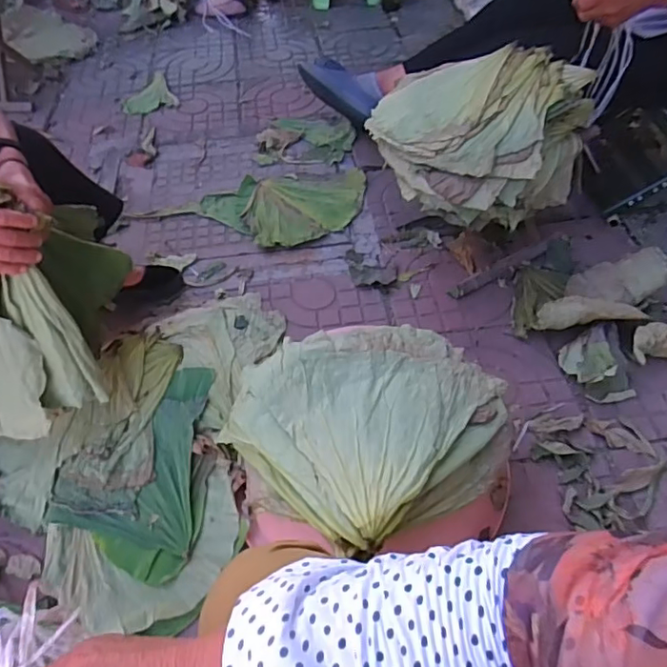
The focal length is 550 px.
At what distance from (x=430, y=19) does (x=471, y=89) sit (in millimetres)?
1430

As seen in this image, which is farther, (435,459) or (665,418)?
(665,418)

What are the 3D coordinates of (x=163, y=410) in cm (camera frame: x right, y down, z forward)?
(-30.2, 13.6, 98.4)

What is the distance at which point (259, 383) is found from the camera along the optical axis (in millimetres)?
866

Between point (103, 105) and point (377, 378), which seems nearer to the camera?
point (377, 378)

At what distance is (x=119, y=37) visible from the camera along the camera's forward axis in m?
2.334

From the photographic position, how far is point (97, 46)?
228.4cm

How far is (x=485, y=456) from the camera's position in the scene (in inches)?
31.20

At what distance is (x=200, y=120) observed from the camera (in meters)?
1.858

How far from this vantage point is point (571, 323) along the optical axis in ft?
3.574

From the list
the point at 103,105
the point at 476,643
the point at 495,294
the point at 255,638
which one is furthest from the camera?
the point at 103,105

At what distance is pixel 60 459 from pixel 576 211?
128.5cm

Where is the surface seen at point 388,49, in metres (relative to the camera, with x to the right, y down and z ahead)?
(0.210, -1.092, 2.128)

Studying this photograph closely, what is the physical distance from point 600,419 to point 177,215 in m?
1.156

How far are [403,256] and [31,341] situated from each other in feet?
2.754

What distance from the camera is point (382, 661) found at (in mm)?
316

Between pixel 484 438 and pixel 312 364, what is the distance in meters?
0.279

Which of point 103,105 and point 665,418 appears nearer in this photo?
point 665,418

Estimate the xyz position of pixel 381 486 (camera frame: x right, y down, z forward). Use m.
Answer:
(0.061, 0.193, 0.700)

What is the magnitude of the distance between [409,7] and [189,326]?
191.4cm

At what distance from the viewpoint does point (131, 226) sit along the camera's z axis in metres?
1.494

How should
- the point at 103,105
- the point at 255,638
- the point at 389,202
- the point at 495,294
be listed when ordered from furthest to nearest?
the point at 103,105 > the point at 389,202 > the point at 495,294 > the point at 255,638

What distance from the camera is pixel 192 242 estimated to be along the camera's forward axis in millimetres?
1453
